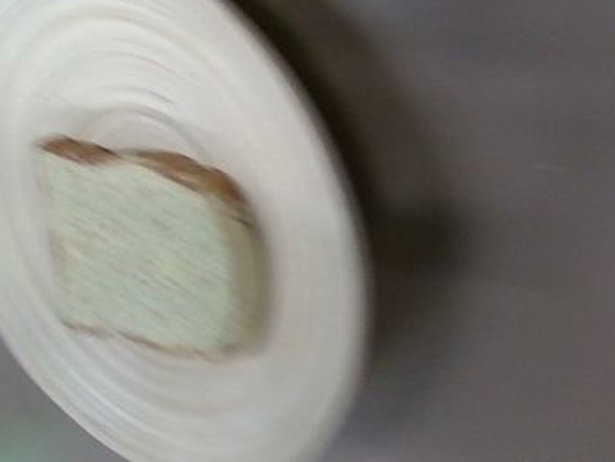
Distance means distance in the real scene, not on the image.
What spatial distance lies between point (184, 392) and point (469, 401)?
16.9 cm

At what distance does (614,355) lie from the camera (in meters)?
0.28

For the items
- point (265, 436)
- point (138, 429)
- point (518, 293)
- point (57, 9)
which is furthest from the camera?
point (138, 429)

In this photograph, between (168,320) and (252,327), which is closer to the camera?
(252,327)

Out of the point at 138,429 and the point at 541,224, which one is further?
the point at 138,429

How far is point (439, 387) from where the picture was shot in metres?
0.34

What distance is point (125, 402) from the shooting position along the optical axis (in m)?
0.43

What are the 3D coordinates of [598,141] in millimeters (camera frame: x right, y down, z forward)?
(112, -34, 254)

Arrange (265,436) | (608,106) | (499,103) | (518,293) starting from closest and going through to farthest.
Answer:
(608,106) < (499,103) < (518,293) < (265,436)

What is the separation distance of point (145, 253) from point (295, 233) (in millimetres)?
104

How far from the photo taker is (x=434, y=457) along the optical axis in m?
0.35

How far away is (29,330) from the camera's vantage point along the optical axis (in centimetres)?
45.2

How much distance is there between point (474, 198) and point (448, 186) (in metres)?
0.01

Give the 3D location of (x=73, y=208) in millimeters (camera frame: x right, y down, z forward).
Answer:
(-131, -12, 393)

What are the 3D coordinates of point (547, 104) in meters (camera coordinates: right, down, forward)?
(0.094, -0.049, 0.261)

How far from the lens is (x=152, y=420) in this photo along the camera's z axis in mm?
423

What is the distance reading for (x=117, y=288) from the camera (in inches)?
15.65

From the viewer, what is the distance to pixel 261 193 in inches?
12.61

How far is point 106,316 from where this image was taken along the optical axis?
412 millimetres

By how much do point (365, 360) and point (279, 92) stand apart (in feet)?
0.50

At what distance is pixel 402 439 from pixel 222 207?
0.15m

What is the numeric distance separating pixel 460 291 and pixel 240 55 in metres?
0.14

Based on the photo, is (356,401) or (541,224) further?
(356,401)
